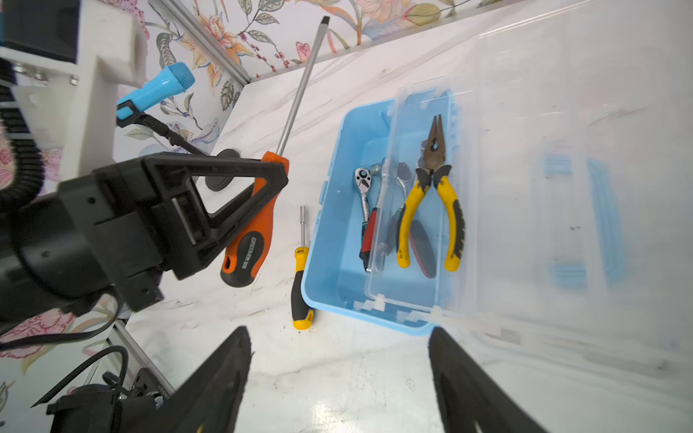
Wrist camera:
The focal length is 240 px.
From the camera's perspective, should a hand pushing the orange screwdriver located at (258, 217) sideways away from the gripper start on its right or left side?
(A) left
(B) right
B
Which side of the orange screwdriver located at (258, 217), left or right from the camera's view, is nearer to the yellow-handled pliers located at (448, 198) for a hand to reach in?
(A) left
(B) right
B
